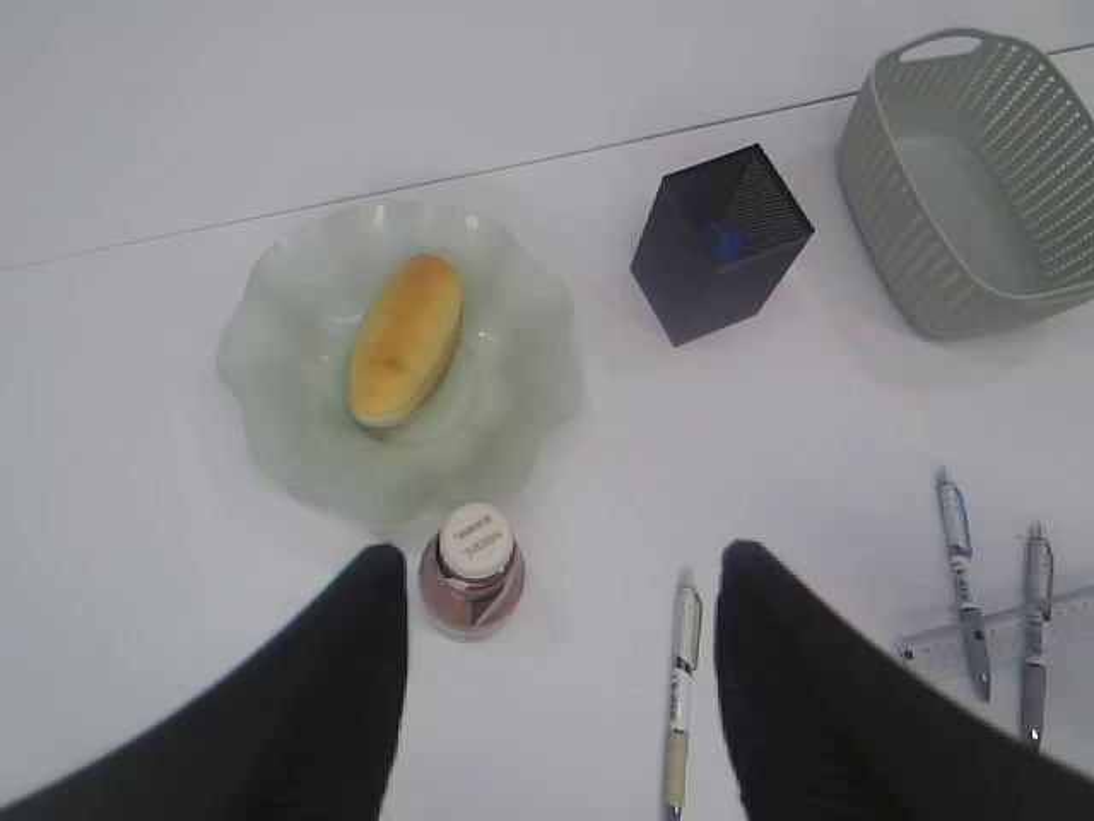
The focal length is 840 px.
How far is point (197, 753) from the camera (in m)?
0.071
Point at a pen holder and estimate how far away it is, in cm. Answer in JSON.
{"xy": [727, 230], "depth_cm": 58.0}
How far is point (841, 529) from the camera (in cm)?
55.4
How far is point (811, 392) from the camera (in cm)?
59.1
